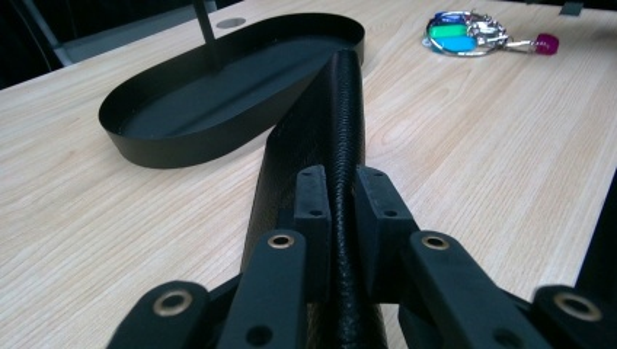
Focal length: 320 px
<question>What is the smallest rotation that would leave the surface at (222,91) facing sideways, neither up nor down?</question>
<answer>90°</answer>
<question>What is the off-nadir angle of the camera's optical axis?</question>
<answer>47°</answer>
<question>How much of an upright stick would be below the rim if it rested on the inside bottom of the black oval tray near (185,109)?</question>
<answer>2.8 cm</answer>
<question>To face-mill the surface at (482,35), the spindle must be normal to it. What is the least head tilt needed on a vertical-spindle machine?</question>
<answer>12°</answer>
